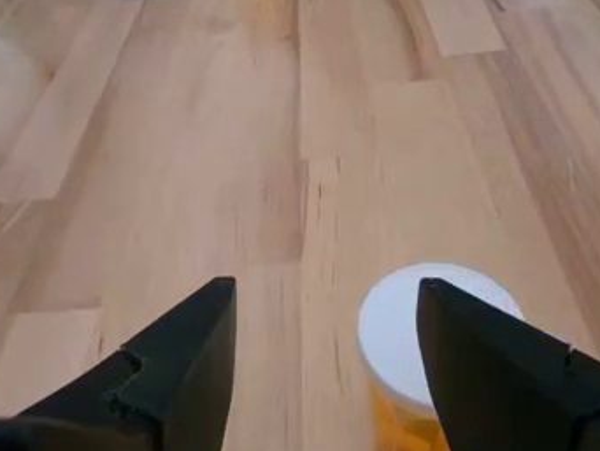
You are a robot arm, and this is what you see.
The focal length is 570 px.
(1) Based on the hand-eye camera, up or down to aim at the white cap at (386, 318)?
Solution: down
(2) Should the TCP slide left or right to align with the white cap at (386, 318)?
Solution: right
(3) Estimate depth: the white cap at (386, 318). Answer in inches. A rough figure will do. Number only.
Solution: 6
